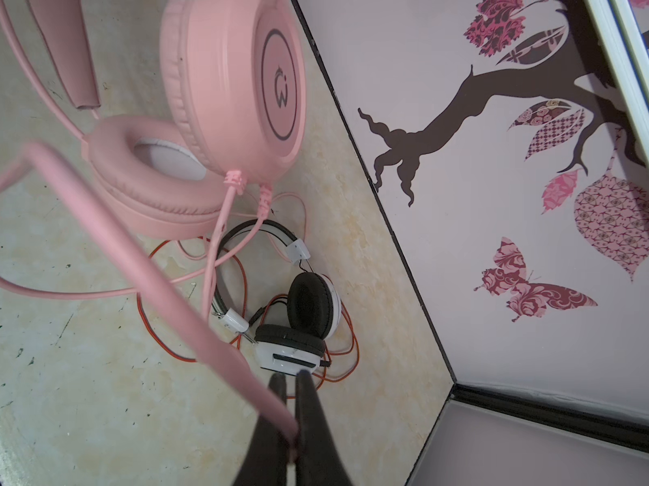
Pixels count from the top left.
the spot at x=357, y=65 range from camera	0.630 meters
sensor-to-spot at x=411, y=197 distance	0.690 meters
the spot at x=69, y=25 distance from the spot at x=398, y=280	0.671 meters
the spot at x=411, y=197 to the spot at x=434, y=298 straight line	0.264 meters
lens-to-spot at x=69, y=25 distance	0.154 meters
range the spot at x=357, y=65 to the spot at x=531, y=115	0.353 meters
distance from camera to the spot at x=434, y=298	0.769 meters
